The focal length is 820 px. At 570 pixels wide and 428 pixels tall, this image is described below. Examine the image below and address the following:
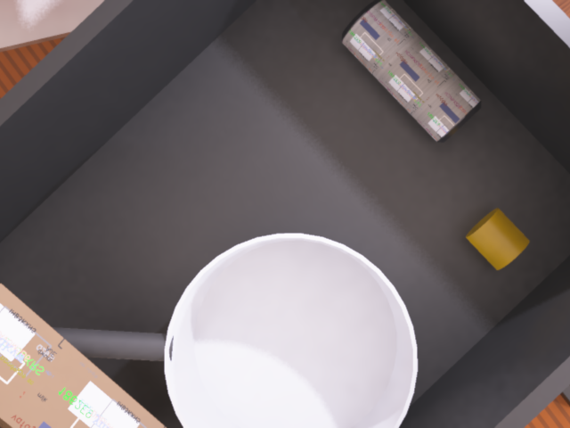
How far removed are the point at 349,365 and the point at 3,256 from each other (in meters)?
0.340

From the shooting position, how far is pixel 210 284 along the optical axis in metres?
0.757

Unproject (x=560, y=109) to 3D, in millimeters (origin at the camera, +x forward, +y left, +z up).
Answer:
(645, -218, 83)

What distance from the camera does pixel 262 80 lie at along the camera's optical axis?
2.525 ft

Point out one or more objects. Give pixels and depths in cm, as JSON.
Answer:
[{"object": "can", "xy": [410, 70], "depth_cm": 71.1}, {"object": "cylinder", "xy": [497, 239], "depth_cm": 71.7}, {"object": "pot", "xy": [280, 341], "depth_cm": 75.8}]

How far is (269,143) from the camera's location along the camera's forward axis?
2.519ft

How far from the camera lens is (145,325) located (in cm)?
76.9

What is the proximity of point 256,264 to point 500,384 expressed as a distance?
0.257 metres

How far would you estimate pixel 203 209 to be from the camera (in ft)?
2.523

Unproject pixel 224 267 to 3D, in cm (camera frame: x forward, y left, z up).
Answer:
(75.3, 5.5, -4.9)

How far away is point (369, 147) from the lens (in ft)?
2.504

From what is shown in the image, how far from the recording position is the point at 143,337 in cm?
65.4

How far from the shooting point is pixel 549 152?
0.755 metres

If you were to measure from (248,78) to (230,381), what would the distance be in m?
0.283

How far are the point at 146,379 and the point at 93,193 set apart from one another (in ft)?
0.594
